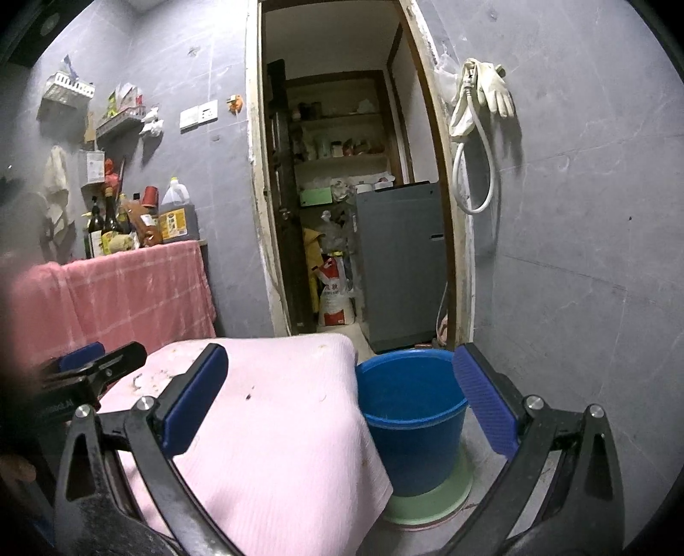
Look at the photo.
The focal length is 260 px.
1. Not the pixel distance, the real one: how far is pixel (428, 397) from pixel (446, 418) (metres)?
about 0.25 metres
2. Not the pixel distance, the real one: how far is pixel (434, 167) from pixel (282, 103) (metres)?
about 1.12 metres
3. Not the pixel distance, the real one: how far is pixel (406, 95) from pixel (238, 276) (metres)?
about 1.69 metres
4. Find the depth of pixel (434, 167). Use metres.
about 1.40 metres
